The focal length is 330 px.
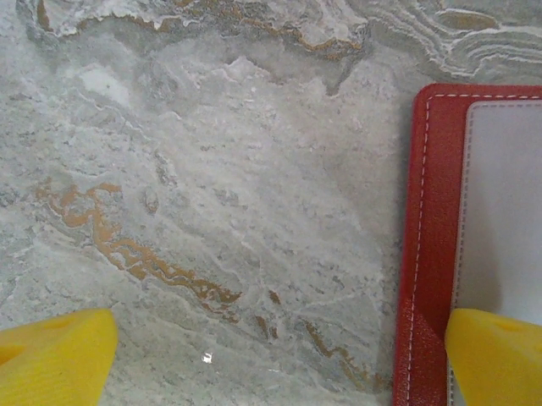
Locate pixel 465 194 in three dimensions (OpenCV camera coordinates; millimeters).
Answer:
(54, -3, 94)

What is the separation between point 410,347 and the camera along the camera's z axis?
0.096 m

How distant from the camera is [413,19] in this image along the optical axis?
0.094 metres

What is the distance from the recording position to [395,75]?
0.311 feet

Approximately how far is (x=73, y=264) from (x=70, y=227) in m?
0.012

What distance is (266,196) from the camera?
0.324ft

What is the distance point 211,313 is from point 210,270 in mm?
13

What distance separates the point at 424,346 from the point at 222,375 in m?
0.061

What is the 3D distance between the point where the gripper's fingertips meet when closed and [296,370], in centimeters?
1.8

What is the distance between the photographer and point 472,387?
0.081 m

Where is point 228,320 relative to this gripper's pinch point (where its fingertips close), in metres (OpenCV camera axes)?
(-0.016, 0.001, 0.008)

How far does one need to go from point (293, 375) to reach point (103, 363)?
5.4 cm

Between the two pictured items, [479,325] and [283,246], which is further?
[283,246]

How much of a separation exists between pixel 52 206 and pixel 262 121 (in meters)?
0.071

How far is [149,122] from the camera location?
100mm

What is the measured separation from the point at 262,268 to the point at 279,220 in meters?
0.015

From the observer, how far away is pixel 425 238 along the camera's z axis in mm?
94

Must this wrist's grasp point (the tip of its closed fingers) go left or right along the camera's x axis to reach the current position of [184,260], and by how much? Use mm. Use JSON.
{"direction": "left", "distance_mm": 29}

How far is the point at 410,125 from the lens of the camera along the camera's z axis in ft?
0.312

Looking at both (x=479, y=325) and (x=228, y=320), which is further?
(x=228, y=320)

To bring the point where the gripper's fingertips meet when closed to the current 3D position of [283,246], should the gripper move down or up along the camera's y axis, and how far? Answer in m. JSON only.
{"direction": "up", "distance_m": 0.022}

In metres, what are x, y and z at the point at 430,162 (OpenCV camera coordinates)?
(0.044, -0.011, 0.093)

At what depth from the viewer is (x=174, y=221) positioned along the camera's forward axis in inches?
3.97

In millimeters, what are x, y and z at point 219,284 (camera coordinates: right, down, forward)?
(-17, 25, 101)

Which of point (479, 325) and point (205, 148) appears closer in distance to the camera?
point (479, 325)
